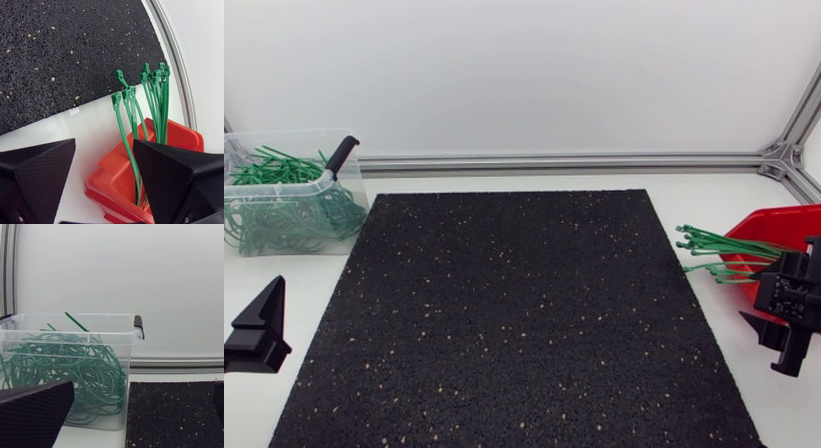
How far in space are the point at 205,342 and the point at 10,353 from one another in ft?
1.705

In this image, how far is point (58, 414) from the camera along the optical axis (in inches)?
3.72

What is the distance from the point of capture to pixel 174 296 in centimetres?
59.5

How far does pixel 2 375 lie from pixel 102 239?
43.9cm

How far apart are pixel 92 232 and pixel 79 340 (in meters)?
0.406

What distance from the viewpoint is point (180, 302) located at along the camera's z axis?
59.7 cm

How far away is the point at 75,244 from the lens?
59.5cm

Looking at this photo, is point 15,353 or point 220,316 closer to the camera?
point 15,353

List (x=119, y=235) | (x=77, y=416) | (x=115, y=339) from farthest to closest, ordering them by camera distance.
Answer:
(x=119, y=235) → (x=77, y=416) → (x=115, y=339)

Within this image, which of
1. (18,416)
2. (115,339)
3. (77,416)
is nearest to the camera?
(18,416)

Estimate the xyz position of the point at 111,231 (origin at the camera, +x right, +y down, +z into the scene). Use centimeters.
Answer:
(-0.8, -29.1, 57.5)

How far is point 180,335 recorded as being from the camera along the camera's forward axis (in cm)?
61.7

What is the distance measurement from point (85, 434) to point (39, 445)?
0.977ft

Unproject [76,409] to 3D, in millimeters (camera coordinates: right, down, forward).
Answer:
(-62, 123, 355)

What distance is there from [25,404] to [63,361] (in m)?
0.258

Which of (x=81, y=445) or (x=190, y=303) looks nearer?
(x=81, y=445)

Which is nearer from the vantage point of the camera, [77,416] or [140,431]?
[140,431]

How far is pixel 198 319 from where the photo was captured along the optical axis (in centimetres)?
60.1

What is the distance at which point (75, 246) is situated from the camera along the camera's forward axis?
596 millimetres

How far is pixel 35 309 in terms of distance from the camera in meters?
0.653

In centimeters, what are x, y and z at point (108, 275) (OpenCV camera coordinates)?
(-1.2, -16.7, 60.5)

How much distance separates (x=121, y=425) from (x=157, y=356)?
1.036ft

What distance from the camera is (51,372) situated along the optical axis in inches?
13.26
